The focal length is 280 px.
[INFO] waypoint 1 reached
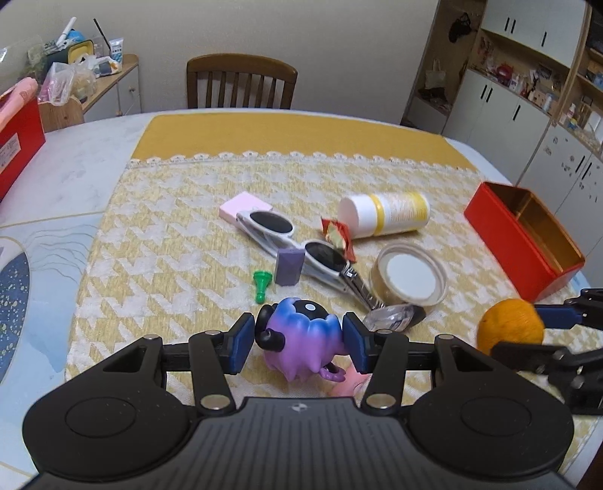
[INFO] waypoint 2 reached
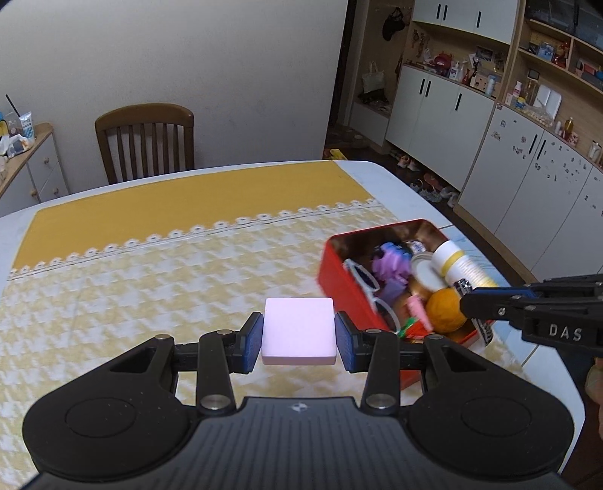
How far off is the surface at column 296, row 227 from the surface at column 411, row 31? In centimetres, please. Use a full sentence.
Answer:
The distance separating the surface at column 411, row 31 and the surface at column 296, row 227 is roughly 254.7 cm.
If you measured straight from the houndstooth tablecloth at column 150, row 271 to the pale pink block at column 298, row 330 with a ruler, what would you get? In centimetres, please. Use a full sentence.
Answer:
The vector from the houndstooth tablecloth at column 150, row 271 to the pale pink block at column 298, row 330 has a length of 26.8 cm.
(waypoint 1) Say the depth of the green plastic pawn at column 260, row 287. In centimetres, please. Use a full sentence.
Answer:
The green plastic pawn at column 260, row 287 has a depth from the camera of 23.1 cm.
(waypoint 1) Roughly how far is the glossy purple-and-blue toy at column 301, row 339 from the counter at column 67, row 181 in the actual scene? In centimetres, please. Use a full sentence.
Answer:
The distance of the glossy purple-and-blue toy at column 301, row 339 from the counter at column 67, row 181 is about 40.0 cm.
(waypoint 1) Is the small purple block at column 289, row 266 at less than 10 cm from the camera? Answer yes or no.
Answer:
no
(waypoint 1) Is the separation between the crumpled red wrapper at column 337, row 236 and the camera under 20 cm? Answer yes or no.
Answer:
no
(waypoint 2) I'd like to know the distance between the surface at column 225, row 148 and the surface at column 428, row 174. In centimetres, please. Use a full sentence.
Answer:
The vector from the surface at column 225, row 148 to the surface at column 428, row 174 has a length of 183.2 cm.
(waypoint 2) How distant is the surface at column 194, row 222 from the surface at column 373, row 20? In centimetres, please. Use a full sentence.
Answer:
The surface at column 373, row 20 and the surface at column 194, row 222 are 311.4 cm apart.
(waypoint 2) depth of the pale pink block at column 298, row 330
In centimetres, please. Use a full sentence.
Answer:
The distance from the camera to the pale pink block at column 298, row 330 is 15.1 cm.
